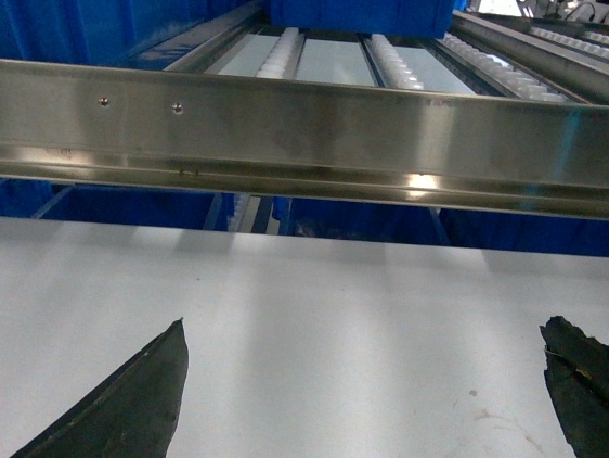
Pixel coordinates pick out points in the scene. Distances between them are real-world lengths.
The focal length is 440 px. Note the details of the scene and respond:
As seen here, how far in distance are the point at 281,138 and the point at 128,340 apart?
0.21 meters

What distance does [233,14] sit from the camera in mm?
732

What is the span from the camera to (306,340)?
370 millimetres

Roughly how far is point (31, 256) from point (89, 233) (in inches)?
2.16

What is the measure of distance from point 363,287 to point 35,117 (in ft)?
1.02

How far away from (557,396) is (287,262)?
352 millimetres

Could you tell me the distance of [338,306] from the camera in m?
0.40

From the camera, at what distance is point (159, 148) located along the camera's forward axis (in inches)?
14.50

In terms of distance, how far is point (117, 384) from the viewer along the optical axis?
3.15 inches

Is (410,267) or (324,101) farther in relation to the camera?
(410,267)

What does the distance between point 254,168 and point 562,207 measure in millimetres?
280

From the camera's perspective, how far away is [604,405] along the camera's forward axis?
7.7cm

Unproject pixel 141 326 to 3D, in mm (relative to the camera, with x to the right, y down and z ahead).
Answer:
(-138, 83, 374)

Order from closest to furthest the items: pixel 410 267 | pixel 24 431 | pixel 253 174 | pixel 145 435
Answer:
pixel 145 435, pixel 24 431, pixel 253 174, pixel 410 267

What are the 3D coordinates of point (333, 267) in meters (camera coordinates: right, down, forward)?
(0.029, 0.039, 0.438)

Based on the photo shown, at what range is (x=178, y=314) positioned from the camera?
386mm

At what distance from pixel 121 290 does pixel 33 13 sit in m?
0.23

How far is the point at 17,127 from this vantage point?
364 millimetres

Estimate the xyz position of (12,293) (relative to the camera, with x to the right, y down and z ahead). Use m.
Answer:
(-0.260, 0.058, 0.398)

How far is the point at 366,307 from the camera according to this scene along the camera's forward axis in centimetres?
40.0

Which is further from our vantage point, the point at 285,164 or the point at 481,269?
the point at 481,269

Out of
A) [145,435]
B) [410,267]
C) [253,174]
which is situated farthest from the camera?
[410,267]

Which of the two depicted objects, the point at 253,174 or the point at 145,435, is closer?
the point at 145,435
